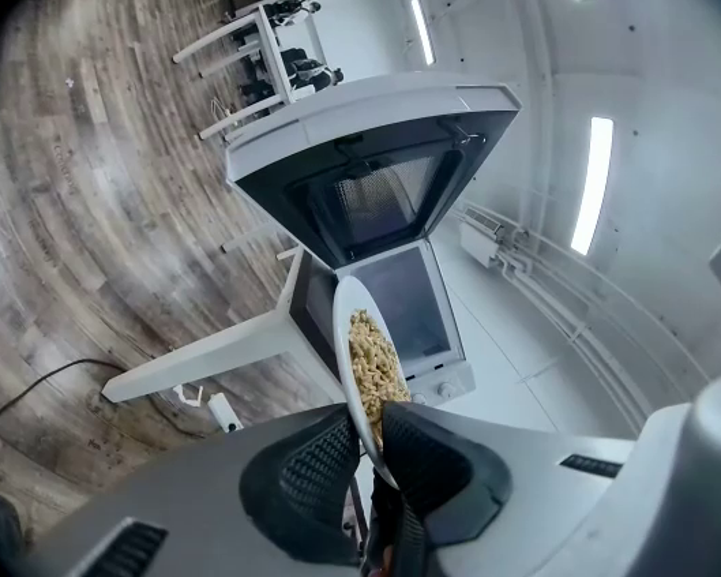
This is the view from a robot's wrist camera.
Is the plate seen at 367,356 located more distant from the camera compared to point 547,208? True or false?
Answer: False
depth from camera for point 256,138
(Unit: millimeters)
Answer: 113
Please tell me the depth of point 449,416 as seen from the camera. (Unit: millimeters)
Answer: 76
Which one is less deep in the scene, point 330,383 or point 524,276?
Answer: point 330,383
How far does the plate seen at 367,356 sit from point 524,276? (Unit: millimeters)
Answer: 3029
